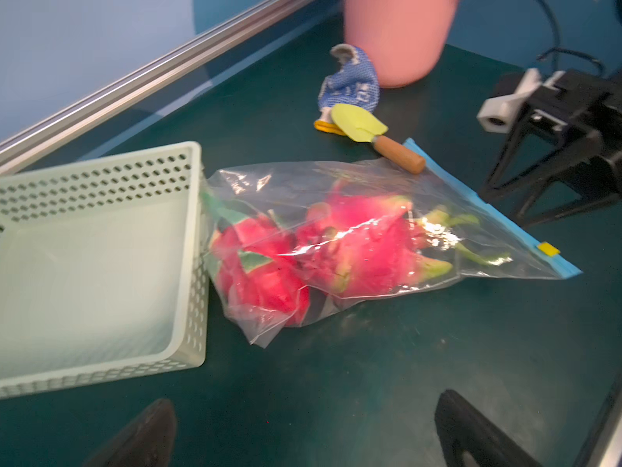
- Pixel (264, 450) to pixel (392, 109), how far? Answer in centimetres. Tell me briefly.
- Around 48.4 centimeters.
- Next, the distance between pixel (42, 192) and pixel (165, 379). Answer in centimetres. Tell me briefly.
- 28.9 centimeters
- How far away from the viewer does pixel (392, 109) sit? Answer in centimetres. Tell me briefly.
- About 46.4 centimeters.
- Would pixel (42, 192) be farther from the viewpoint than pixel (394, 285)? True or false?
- true
